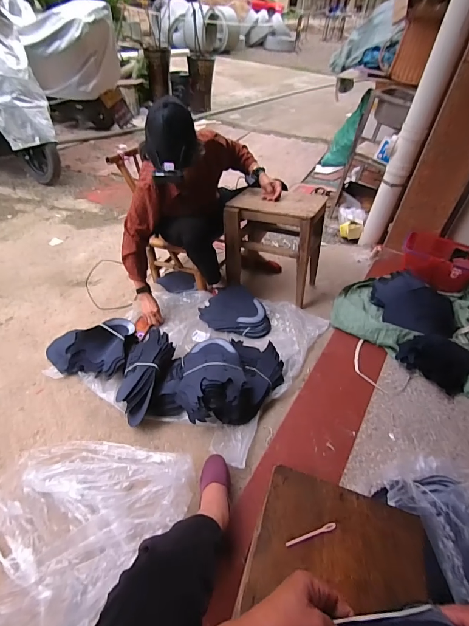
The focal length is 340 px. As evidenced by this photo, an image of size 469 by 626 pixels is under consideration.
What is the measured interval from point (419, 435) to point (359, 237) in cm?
128.9

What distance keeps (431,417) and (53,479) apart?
3.702 ft

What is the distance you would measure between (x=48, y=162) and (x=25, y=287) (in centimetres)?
120.6

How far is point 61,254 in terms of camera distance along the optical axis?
1859mm

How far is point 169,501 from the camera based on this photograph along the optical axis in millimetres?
833

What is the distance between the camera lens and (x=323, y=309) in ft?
4.957

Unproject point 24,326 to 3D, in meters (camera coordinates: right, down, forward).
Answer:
(-0.891, 0.055, 1.447)

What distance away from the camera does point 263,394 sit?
1.097 m

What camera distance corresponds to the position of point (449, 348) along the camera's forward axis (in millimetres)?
1268

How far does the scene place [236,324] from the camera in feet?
4.603

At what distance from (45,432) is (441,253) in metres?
1.840

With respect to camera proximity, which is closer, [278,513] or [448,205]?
[278,513]

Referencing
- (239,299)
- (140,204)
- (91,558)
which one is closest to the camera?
(91,558)

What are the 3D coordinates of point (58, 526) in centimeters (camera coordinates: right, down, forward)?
(-41.9, 50.7, 80.9)

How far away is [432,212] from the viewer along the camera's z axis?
5.615 feet

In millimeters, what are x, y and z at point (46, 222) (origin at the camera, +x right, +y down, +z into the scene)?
(-1171, -566, 2123)

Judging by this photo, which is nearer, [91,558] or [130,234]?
[91,558]

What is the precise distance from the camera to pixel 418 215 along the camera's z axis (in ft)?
5.718

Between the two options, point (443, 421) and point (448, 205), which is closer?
point (443, 421)

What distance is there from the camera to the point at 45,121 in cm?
230.7

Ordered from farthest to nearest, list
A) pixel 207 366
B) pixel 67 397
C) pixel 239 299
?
pixel 239 299, pixel 67 397, pixel 207 366

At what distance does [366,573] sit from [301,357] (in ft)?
2.733

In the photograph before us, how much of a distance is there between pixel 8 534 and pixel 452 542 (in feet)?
3.408
